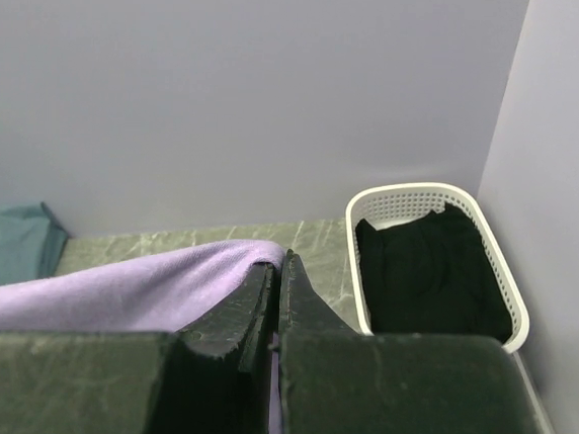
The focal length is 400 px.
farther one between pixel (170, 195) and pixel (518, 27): pixel (170, 195)
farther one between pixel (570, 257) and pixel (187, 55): pixel (187, 55)
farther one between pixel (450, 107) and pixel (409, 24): pixel (450, 107)
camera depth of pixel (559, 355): 55 cm
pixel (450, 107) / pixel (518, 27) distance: 15 cm
